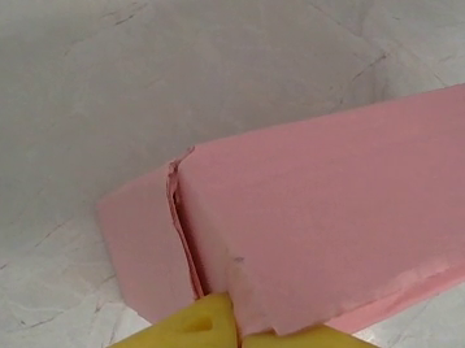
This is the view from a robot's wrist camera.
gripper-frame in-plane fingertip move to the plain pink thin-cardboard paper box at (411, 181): Right: 3.6 cm, then up: 1.8 cm
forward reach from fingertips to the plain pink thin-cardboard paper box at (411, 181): 2.3 cm
